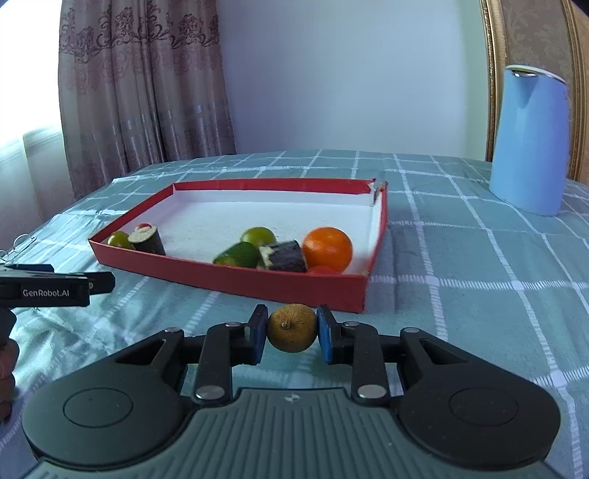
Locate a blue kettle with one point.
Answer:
(529, 140)

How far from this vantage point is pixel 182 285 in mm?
239

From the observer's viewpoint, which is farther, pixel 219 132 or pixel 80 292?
pixel 219 132

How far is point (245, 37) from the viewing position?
1.046 m

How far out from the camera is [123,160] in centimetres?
90.6

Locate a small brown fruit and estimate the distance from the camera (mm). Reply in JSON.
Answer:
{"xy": [292, 327], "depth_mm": 121}

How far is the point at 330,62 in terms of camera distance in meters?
0.953

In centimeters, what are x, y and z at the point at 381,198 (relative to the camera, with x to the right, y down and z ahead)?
(10.2, -5.5, 30.2)

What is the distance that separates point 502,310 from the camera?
168mm

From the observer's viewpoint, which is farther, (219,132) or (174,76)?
(219,132)

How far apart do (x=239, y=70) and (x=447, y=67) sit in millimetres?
964

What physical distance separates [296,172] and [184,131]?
90.5 cm

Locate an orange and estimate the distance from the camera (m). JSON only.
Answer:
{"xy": [328, 249], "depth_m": 0.215}

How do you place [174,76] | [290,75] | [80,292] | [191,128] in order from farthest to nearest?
[191,128] → [290,75] → [174,76] → [80,292]

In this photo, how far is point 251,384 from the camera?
149mm

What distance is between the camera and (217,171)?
0.562 m

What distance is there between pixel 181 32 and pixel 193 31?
65 mm

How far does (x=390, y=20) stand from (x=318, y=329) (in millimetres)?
1149

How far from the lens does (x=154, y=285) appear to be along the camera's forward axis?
0.242 m

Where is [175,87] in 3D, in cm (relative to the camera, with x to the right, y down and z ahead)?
(-50.7, -69.2, 97.7)
